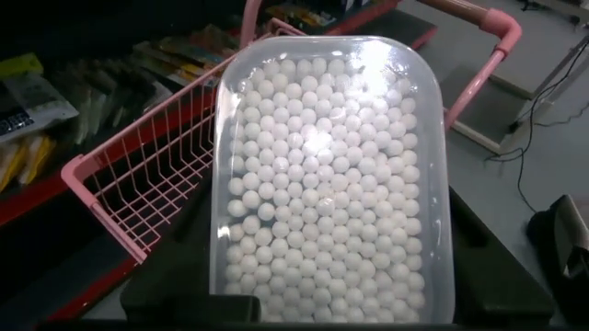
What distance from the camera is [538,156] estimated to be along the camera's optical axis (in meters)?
1.551

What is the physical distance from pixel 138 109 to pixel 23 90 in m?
0.215

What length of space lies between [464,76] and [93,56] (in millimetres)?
2094

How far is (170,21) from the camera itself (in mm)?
959

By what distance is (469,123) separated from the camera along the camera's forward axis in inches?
64.19

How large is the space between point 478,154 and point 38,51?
1.745 m

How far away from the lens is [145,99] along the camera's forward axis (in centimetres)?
77.6

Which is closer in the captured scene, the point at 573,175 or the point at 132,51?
the point at 132,51

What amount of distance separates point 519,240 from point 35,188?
1629 mm

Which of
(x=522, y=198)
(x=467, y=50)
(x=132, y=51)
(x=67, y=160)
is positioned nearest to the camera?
(x=67, y=160)

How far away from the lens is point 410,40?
1934mm

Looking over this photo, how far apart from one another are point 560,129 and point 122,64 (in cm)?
219.2

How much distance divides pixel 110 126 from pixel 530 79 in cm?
248.1

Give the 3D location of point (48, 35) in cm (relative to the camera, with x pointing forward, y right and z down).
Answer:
(74.4, -58.2, -32.1)

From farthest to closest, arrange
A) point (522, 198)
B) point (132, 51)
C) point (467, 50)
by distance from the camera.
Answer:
point (467, 50) > point (522, 198) > point (132, 51)

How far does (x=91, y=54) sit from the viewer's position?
32.92 inches

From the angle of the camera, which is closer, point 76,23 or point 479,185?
point 76,23

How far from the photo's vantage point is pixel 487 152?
4.970 ft

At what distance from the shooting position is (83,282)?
0.927 m

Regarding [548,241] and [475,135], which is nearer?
[548,241]

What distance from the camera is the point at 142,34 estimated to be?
2.991ft

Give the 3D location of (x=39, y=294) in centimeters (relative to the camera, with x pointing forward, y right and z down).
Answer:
(89.0, -71.9, 37.3)

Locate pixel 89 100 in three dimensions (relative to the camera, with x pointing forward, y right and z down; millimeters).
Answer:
(708, -459, -153)
